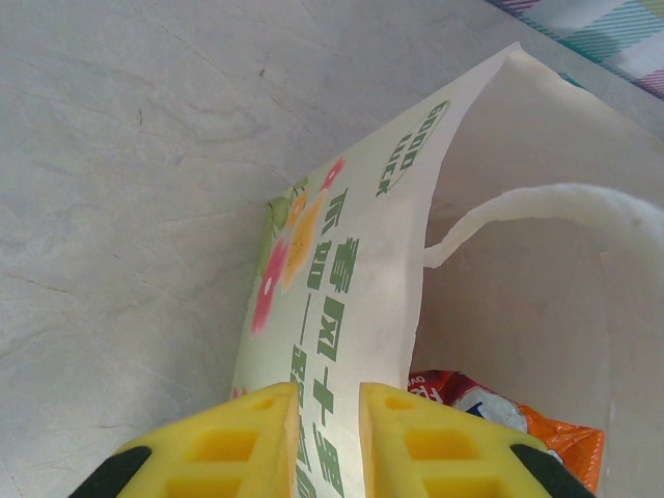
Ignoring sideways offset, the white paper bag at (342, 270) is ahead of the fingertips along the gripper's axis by 6cm.
